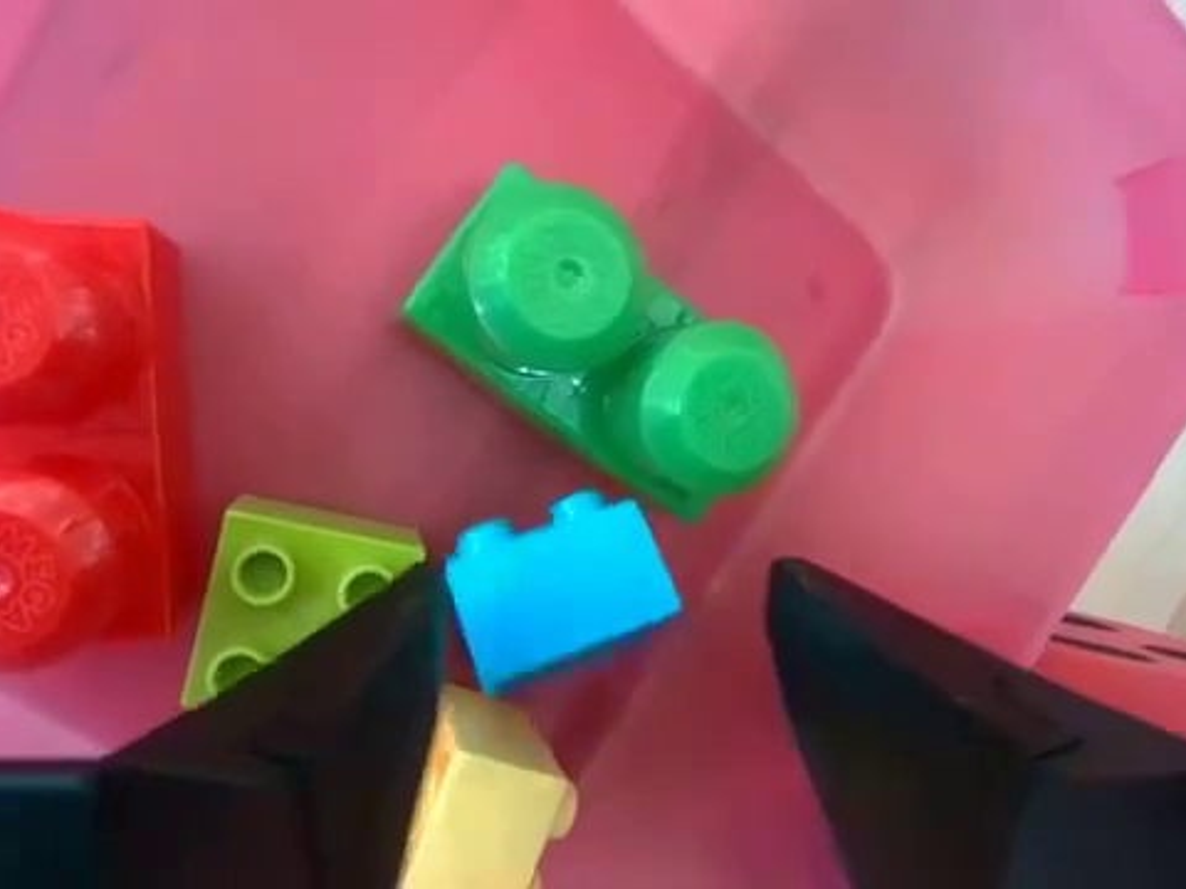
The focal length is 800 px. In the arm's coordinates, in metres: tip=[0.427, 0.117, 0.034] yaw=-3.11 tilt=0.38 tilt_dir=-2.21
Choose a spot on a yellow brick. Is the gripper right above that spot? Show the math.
Yellow brick: pixel (483, 791)
Going straight down, the gripper lands at: (580, 567)
Error right in the picture ≈ -0.016 m
Error up in the picture ≈ -0.034 m
Picture right, in the arm's axes = (cos(yaw), sin(yaw)) = (cos(-3.11), sin(-3.11)) = (-1.000, -0.032)
Picture up, in the arm's axes = (-sin(yaw), cos(yaw)) = (0.032, -1.000)
Move = error right * picture right + error up * picture up = -0.016 * (-1.000, -0.032) + (-0.034) * (0.032, -1.000) = (0.015, 0.035) m
Goal = tip + move = (0.427, 0.117) + (0.015, 0.035) = (0.442, 0.152) m
Distance to move = sqrt(0.015^2 + 0.035^2) = 0.038 m
Lined up (within 0.02 m)? 0.038 >= 0.02, so no
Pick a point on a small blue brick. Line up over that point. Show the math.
Small blue brick: pixel (564, 588)
Going straight down, the gripper lands at: (580, 567)
Error right in the picture ≈ -0.002 m
Error up in the picture ≈ -0.003 m
Picture right, in the arm's axes = (cos(yaw), sin(yaw)) = (cos(-3.11), sin(-3.11)) = (-1.000, -0.032)
Picture up, in the arm's axes = (-sin(yaw), cos(yaw)) = (0.032, -1.000)
Move = error right * picture right + error up * picture up = -0.002 * (-1.000, -0.032) + (-0.003) * (0.032, -1.000) = (0.002, 0.003) m
Goal = tip + move = (0.427, 0.117) + (0.002, 0.003) = (0.429, 0.120) m
Distance to move = sqrt(0.002^2 + 0.003^2) = 0.004 m
Already lined up (within 0.02 m)? 0.004 < 0.02, so yes
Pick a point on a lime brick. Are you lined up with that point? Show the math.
Lime brick: pixel (300, 593)
Going straight down, the gripper lands at: (580, 567)
Error right in the picture ≈ -0.043 m
Error up in the picture ≈ -0.003 m
Picture right, in the arm's axes = (cos(yaw), sin(yaw)) = (cos(-3.11), sin(-3.11)) = (-1.000, -0.032)
Picture up, in the arm's axes = (-sin(yaw), cos(yaw)) = (0.032, -1.000)
Move = error right * picture right + error up * picture up = -0.043 * (-1.000, -0.032) + (-0.003) * (0.032, -1.000) = (0.043, 0.004) m
Goal = tip + move = (0.427, 0.117) + (0.043, 0.004) = (0.470, 0.121) m
Distance to move = sqrt(0.043^2 + 0.004^2) = 0.043 m
Lined up (within 0.02 m)? 0.043 >= 0.02, so no
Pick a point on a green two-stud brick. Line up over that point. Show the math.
Green two-stud brick: pixel (606, 346)
Going straight down, the gripper lands at: (580, 567)
Error right in the picture ≈ 0.001 m
Error up in the picture ≈ 0.034 m
Picture right, in the arm's axes = (cos(yaw), sin(yaw)) = (cos(-3.11), sin(-3.11)) = (-1.000, -0.032)
Picture up, in the arm's axes = (-sin(yaw), cos(yaw)) = (0.032, -1.000)
Move = error right * picture right + error up * picture up = 0.001 * (-1.000, -0.032) + 0.034 * (0.032, -1.000) = (0.000, -0.034) m
Goal = tip + move = (0.427, 0.117) + (0.000, -0.034) = (0.427, 0.083) m
Distance to move = sqrt(0.000^2 + (-0.034)^2) = 0.034 m
Already lined up (within 0.02 m)? 0.034 >= 0.02, so no
